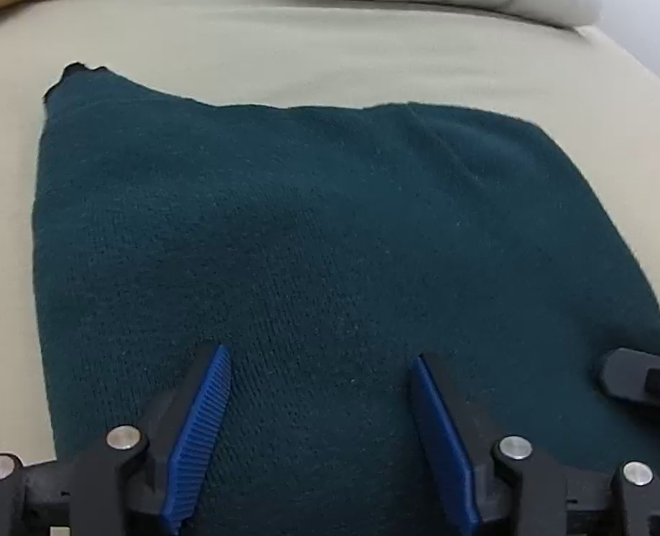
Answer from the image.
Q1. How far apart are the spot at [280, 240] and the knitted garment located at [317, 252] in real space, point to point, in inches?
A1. 0.5in.

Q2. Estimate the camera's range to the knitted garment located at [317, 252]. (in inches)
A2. 5.7in.

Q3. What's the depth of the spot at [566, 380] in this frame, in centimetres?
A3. 14.9cm.

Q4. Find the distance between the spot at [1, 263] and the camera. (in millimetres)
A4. 126mm.

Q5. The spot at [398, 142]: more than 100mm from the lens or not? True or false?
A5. True.

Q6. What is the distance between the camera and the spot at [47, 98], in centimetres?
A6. 17.4cm.

